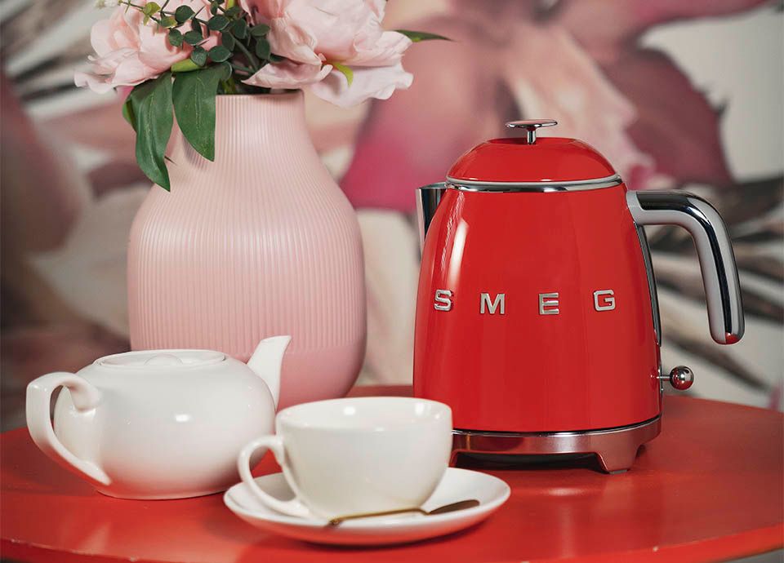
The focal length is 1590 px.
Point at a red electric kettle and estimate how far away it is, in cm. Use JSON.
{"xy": [554, 299], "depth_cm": 93.5}
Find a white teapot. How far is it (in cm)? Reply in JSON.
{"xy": [157, 419], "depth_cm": 88.9}
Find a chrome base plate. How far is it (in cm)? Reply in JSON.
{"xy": [560, 444], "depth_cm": 94.2}
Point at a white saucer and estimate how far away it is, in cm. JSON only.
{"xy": [377, 524], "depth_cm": 80.6}
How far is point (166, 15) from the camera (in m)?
1.035
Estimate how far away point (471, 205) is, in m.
0.960
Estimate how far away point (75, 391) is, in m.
0.890
